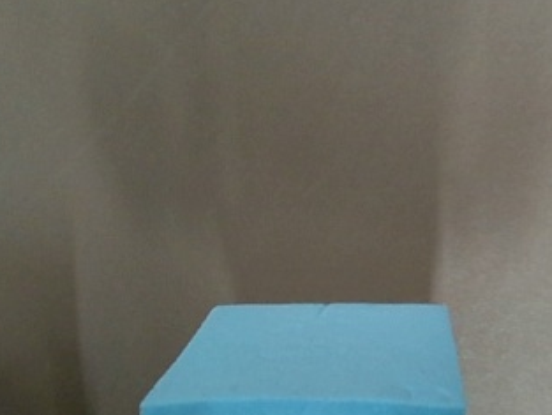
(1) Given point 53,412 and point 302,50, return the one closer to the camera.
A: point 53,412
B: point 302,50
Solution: B
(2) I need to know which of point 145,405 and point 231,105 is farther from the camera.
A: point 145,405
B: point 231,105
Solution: B
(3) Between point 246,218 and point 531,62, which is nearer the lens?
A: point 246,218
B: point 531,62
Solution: B
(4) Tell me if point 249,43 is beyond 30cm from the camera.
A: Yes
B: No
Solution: B
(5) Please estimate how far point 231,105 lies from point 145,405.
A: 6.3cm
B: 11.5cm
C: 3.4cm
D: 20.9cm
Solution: B
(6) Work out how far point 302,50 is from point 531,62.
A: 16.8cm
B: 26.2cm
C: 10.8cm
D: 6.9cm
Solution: D
